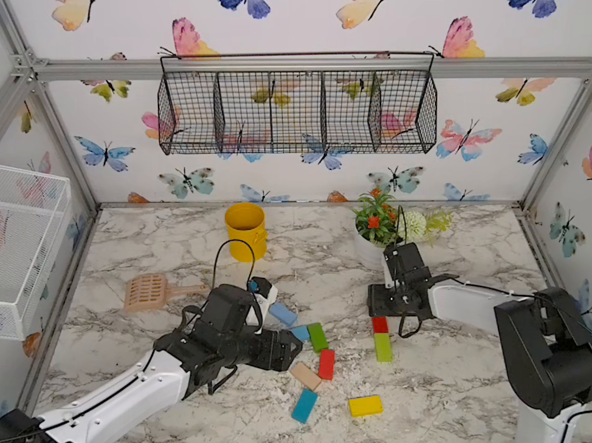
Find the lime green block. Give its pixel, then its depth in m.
(383, 340), 0.976 m
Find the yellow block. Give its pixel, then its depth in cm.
(359, 406), 88.3 cm
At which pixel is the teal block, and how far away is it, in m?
(304, 406), 0.890 m
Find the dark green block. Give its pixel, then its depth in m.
(318, 342), 0.976 m
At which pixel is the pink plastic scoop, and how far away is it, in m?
(144, 292), 1.037 m
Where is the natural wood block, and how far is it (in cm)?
(308, 377), 92.4 cm
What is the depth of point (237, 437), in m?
0.855
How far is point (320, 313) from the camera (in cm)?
102.4
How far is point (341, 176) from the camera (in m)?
1.193
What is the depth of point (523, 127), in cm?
107.7
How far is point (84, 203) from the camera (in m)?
1.226
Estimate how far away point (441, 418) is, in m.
0.877
